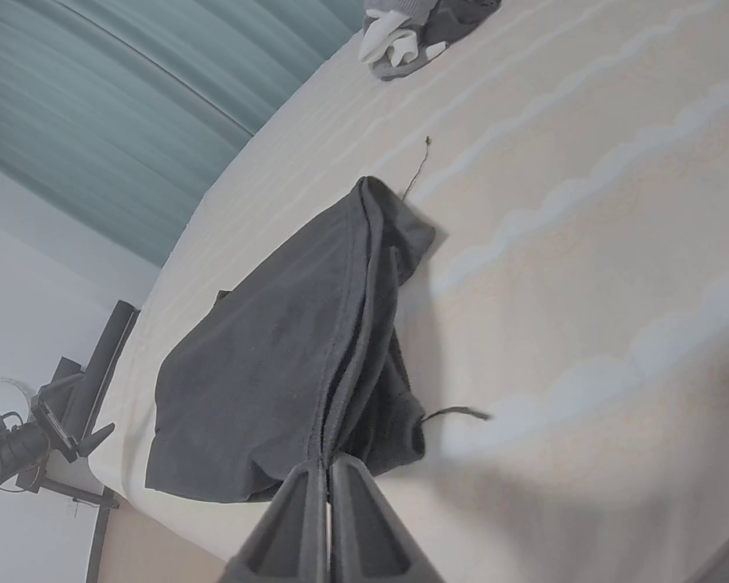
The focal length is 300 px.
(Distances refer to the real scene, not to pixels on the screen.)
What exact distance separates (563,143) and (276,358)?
0.201m

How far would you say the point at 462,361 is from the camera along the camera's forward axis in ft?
0.389

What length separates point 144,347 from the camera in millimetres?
617

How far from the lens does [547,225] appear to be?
0.404 ft

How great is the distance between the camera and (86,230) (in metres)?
1.870

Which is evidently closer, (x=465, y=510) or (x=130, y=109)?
(x=465, y=510)

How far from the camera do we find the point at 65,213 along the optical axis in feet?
5.690

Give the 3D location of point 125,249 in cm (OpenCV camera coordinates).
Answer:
(-206.9, -39.2, 211.6)

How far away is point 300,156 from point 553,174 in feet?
1.317

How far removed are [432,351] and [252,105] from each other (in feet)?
5.841

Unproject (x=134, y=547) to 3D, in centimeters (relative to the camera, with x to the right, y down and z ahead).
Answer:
(-133.5, 156.0, 111.7)

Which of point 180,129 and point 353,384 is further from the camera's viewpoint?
point 180,129

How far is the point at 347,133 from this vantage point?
35.3cm

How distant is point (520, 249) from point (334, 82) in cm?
70.5

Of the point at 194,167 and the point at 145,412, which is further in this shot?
the point at 194,167

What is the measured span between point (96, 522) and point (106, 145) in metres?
2.876

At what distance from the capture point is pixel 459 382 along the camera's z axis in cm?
11.4

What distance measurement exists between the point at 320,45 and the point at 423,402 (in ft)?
5.500

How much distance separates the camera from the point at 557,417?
8.5cm

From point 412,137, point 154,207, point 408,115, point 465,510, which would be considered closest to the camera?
point 465,510

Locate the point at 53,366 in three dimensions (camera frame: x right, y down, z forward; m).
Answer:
(-2.261, 0.536, 1.454)

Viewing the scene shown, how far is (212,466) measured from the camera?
171 millimetres

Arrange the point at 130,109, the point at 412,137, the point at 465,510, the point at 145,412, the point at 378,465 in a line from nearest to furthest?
the point at 465,510 < the point at 378,465 < the point at 412,137 < the point at 145,412 < the point at 130,109
